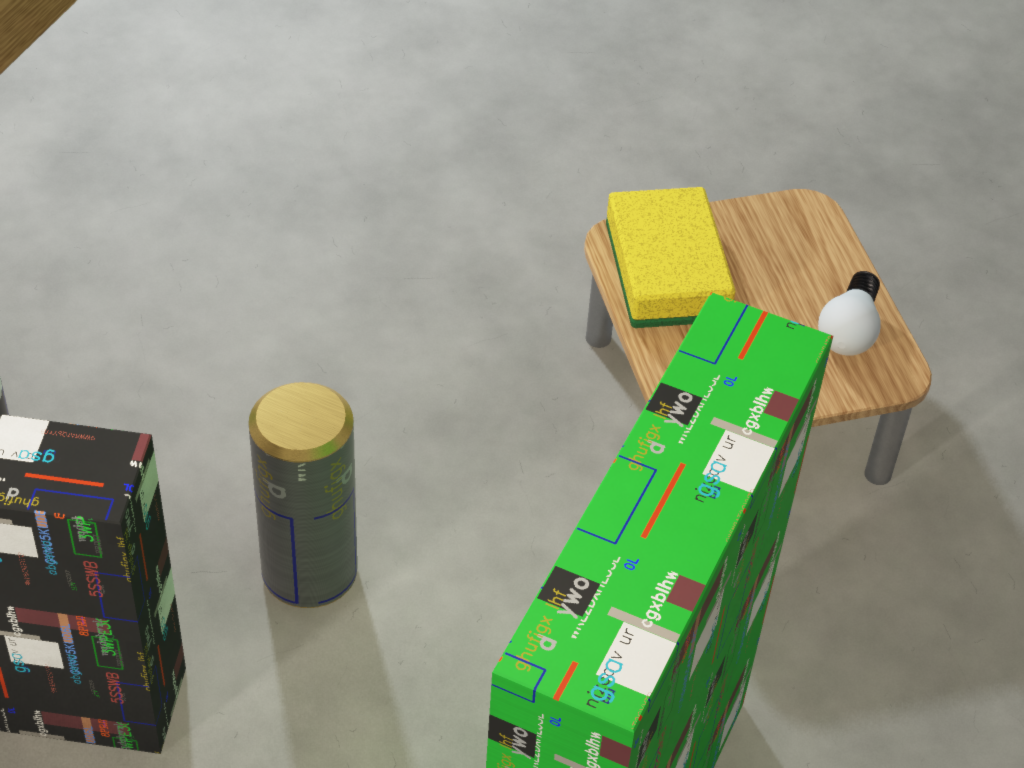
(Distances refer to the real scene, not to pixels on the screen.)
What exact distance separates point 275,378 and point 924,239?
441 mm

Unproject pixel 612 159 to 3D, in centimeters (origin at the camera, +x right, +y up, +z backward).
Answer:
(6.9, 15.3, -131.7)

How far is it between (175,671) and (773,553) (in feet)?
1.056

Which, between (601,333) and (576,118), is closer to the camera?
(601,333)

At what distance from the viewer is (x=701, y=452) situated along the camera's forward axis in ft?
2.518

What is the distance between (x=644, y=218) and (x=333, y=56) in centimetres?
36.1

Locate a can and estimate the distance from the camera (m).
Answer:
[305, 493], 0.979 m

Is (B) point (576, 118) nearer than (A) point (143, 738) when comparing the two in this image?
No

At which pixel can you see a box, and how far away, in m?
(668, 561), 0.731 m

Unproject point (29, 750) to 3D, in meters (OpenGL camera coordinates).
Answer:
(-0.248, -0.189, -0.991)

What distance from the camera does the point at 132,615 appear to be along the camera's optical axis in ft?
2.956

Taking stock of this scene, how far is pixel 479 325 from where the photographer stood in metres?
1.207

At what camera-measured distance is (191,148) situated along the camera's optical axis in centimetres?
130.6

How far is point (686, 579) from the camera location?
72.5 centimetres

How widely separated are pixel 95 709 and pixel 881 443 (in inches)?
18.24

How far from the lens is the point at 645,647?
2.310 feet

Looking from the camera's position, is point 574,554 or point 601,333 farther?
point 601,333

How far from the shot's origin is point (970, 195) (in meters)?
1.309

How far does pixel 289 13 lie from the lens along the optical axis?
1409mm
